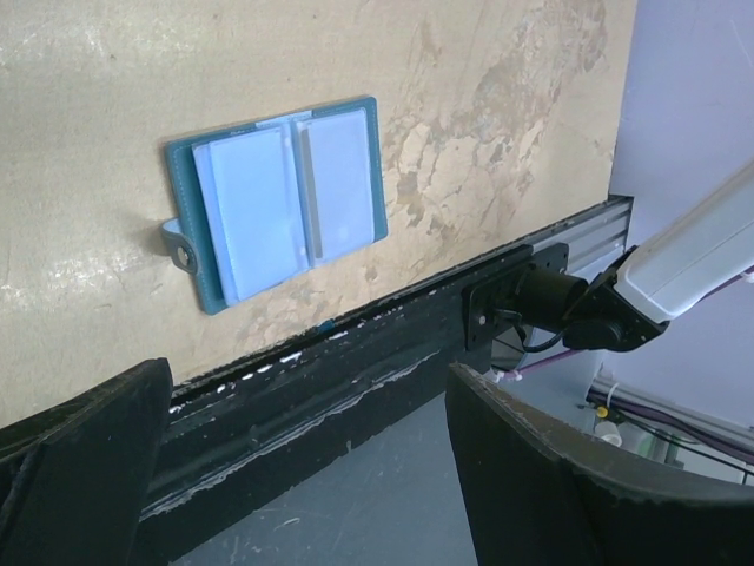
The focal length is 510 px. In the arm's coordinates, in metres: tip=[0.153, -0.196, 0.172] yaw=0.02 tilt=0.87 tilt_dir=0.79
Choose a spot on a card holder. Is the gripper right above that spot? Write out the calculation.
Card holder: pixel (278, 191)
Spot straight below the gripper: (112, 266)
Offset right in the picture ≈ 0.099 m
Offset up in the picture ≈ 0.034 m
Picture right, in the arm's axes = (cos(yaw), sin(yaw)) = (cos(0.02), sin(0.02)) = (1.000, 0.020)
Picture up, in the arm's axes = (-sin(yaw), cos(yaw)) = (-0.020, 1.000)
Move = offset right × picture right + offset up × picture up = 0.099 × (1.000, 0.020) + 0.034 × (-0.020, 1.000) = (0.098, 0.036) m
Goal = tip + move = (0.153, -0.196) + (0.098, 0.036) = (0.251, -0.160) m
Distance to move = √(0.098² + 0.036²) = 0.104 m
Lined up (within 0.02 m)? 0.104 ≥ 0.02, so no
